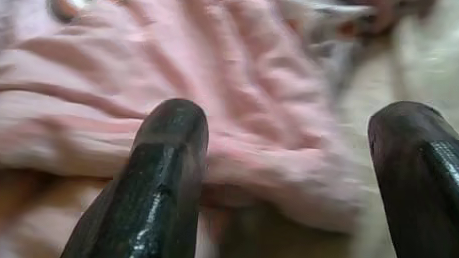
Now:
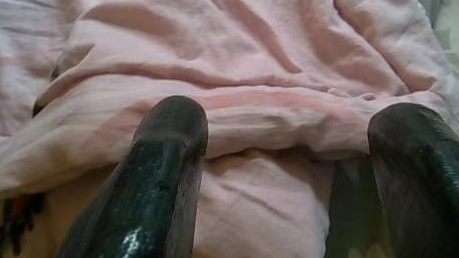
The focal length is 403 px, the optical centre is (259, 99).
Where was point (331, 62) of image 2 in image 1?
[236, 116]
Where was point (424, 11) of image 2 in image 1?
[324, 86]
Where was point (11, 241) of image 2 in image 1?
out of view
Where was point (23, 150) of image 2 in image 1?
out of view
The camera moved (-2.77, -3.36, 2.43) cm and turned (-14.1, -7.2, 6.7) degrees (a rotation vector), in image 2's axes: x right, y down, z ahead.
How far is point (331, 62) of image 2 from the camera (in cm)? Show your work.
Match in image 1: (236, 116)
Lens distortion: small
With the camera's turn undone = (236, 116) rotated by (14.1, 7.2, -6.7) degrees = (283, 15)
Shift in x = 283 - 331 = -48 px
Pixels from centre = 283 - 259 = 24 px
Depth = (focal length · move right - pixels from centre · move ahead) / shift = (403 · (-2.77) - 24 · 2.43) / (-48) = (-1116.31 - 58.32) / (-48) = -1174.63 / (-48) = 24.5 cm
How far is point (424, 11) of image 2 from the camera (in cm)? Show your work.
Match in image 1: (324, 86)
Lens distortion: small
With the camera's turn undone = (324, 86) rotated by (14.1, 7.2, -6.7) degrees = (373, -29)
Shift in x = 373 - 424 = -51 px
Pixels from centre = 373 - 259 = 114 px
Depth = (focal length · move right - pixels from centre · move ahead) / shift = (403 · (-2.77) - 114 · 2.43) / (-51) = (-1116.31 - 277.02) / (-51) = -1393.33 / (-51) = 27.3 cm
